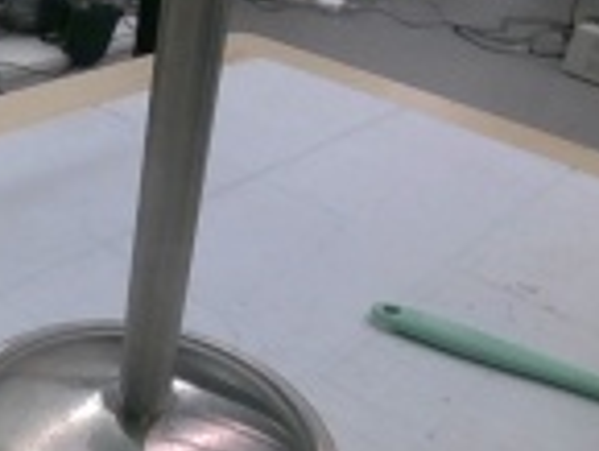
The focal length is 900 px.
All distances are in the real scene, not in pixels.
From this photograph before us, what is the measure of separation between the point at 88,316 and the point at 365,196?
0.23 meters

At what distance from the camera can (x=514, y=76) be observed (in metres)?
3.38

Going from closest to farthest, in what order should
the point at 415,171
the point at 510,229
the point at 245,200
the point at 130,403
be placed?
the point at 130,403 → the point at 245,200 → the point at 510,229 → the point at 415,171

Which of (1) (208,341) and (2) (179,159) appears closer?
(2) (179,159)

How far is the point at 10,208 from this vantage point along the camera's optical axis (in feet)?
1.51

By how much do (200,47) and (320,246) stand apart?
24.8 centimetres

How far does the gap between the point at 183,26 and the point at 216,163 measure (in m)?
0.32

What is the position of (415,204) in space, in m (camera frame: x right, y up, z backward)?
(0.066, 0.011, -0.572)

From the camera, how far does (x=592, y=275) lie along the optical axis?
0.53 m

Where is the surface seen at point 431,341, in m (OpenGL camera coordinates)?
(0.058, -0.054, -0.429)

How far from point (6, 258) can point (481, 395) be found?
224mm

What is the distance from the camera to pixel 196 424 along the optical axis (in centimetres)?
33.5

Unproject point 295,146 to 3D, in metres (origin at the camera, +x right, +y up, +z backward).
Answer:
(-0.006, 0.051, -0.617)

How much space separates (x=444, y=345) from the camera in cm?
42.8

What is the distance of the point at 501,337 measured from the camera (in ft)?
1.48

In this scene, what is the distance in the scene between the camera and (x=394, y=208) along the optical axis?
1.830 feet

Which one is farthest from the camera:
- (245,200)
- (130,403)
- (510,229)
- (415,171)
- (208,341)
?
(415,171)

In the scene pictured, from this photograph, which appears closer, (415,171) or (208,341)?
(208,341)

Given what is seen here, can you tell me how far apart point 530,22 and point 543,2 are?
13.04 inches

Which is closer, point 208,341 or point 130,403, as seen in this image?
point 130,403

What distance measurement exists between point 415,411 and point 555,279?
0.551 feet

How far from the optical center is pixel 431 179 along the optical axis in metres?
0.61

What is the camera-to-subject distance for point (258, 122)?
64.6 centimetres
